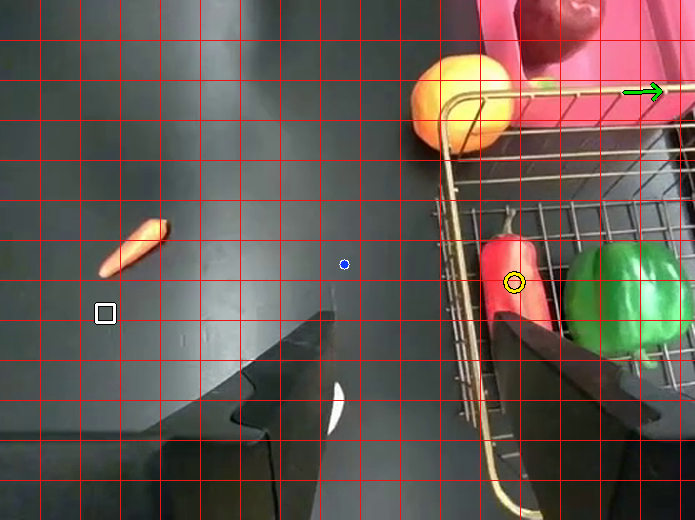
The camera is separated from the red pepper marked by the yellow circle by 12.9 inches.
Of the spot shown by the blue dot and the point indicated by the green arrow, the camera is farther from the spot shown by the blue dot.
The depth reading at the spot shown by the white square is 13.3 inches.
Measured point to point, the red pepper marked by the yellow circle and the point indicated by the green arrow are 5.8 inches apart.
